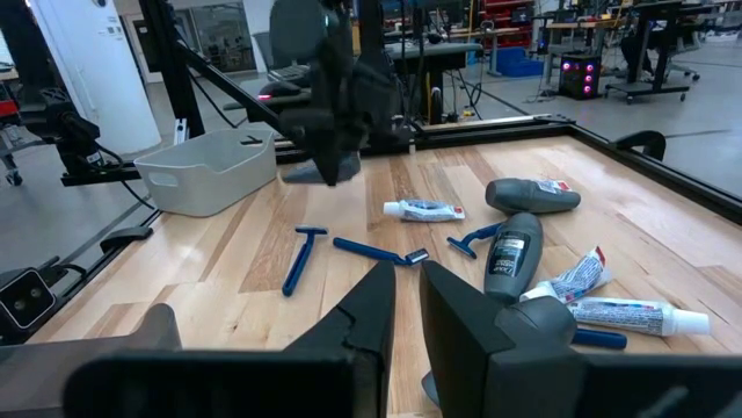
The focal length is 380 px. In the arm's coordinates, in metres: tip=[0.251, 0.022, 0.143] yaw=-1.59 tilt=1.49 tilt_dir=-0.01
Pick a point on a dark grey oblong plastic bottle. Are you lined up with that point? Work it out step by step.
Dark grey oblong plastic bottle: pixel (516, 195)
Going straight down, the gripper lands: below the picture
Error right in the picture ≈ 0.151 m
Error up in the picture ≈ 0.325 m
Picture right, in the arm's axes = (cos(yaw), sin(yaw)) = (cos(-1.59), sin(-1.59)) = (-0.019, -1.000)
Picture up, in the arm's axes = (-sin(yaw), cos(yaw)) = (1.000, -0.019)
Move = error right * picture right + error up * picture up = 0.151 * (-0.019, -1.000) + 0.325 * (1.000, -0.019) = (0.322, -0.157) m
Goal = tip + move = (0.251, 0.022) + (0.322, -0.157) = (0.573, -0.135) m
Distance to move = sqrt(0.322^2 + (-0.157)^2) = 0.358 m
Lined up (within 0.02 m)? 0.358 >= 0.02, so no
